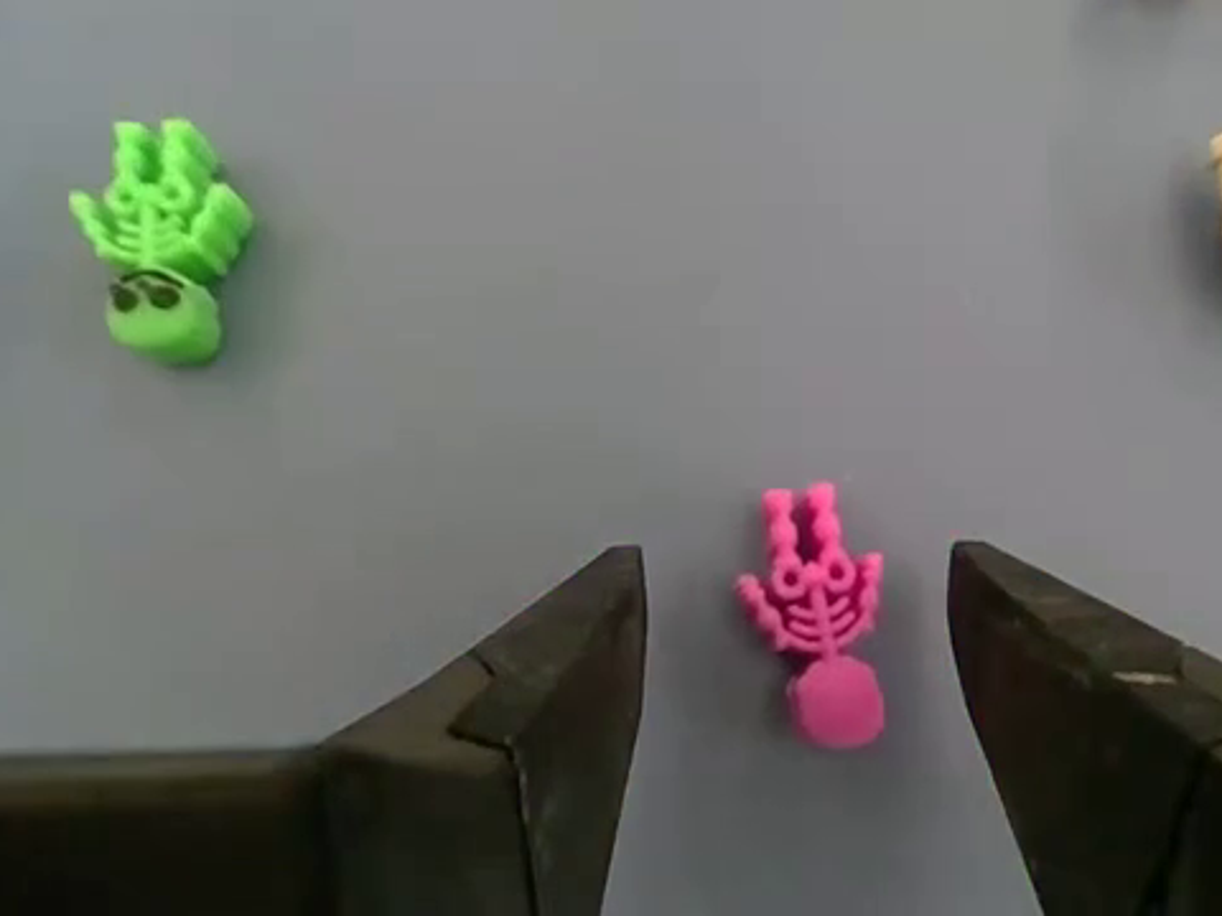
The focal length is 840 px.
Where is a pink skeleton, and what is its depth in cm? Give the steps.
Pixel: (813, 624)
Edge pixels: (808, 487), (812, 741)
Apparent size = √((812 − 808)² + (741 − 487)²) = 254 px
True size ≈ 3.3 cm
Depth = focal length × true size ÷ apparent size = 840 × 3.3 ÷ 254 = 10.9 cm
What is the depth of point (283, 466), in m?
0.117
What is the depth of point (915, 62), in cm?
14.3
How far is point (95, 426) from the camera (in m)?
0.117
